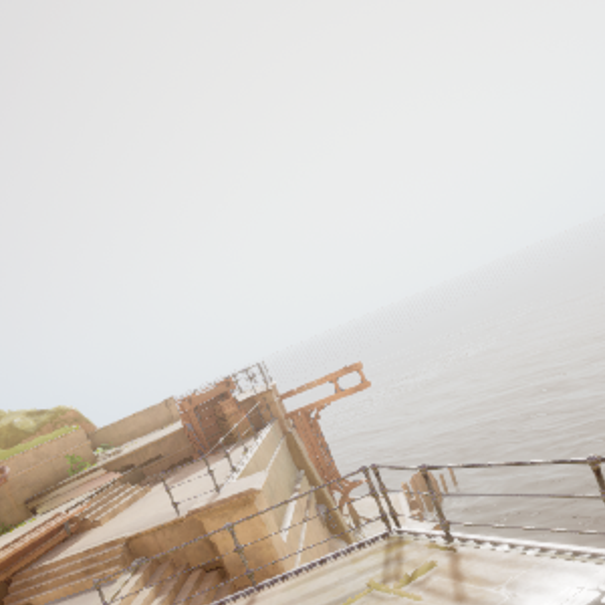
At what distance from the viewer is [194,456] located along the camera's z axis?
21573 mm

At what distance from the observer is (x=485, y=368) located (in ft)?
242

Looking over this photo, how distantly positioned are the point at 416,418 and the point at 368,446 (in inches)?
259

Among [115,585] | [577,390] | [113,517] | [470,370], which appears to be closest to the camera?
[115,585]

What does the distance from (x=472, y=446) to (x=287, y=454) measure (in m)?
23.6

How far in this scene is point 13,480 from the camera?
17.6 metres

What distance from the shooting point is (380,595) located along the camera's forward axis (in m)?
7.05

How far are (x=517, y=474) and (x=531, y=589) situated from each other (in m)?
30.2

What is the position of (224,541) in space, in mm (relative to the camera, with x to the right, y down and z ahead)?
(-1550, 4867, 12356)

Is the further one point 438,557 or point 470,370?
point 470,370

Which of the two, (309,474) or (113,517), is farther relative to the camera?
(309,474)

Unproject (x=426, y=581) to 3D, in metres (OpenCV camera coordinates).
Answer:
(1.35, 3.11, 7.03)

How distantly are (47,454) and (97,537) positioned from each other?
637 cm

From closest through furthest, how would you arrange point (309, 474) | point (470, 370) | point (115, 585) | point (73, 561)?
1. point (115, 585)
2. point (73, 561)
3. point (309, 474)
4. point (470, 370)

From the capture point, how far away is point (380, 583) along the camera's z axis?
738 cm

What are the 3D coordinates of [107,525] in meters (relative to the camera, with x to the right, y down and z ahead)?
(-4.94, 5.72, 15.20)

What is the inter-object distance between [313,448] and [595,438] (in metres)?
18.3

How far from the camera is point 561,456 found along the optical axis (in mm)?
34839

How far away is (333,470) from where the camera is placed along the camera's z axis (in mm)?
24647

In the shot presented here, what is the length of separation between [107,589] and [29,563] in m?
3.70

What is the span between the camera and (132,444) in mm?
23613

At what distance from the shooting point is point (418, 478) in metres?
30.4

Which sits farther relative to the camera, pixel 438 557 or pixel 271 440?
pixel 271 440
